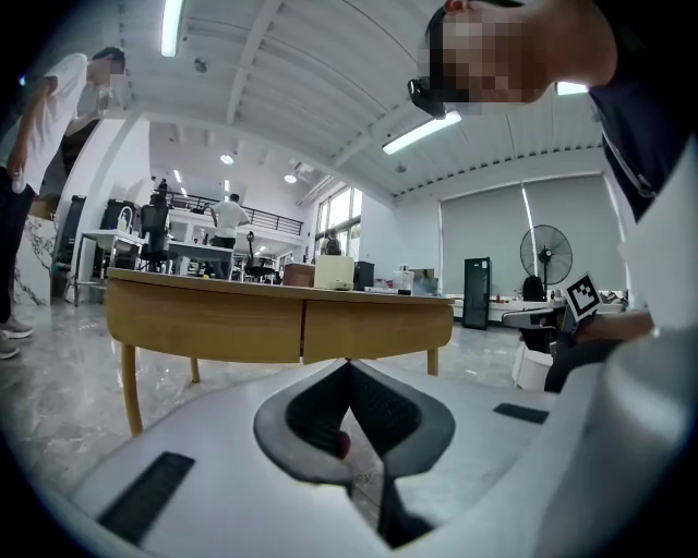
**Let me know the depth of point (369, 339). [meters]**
0.321 meters

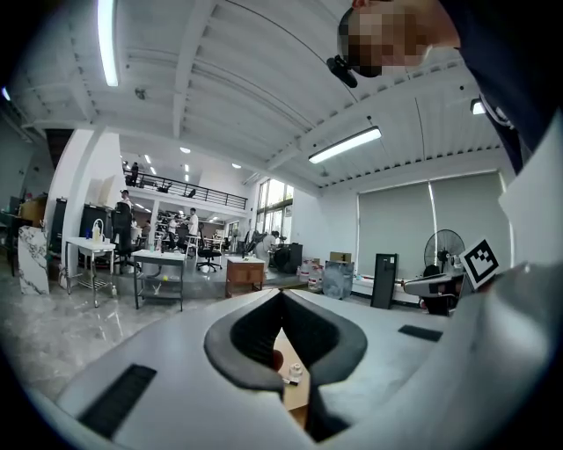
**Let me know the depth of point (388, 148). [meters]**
1.888 meters

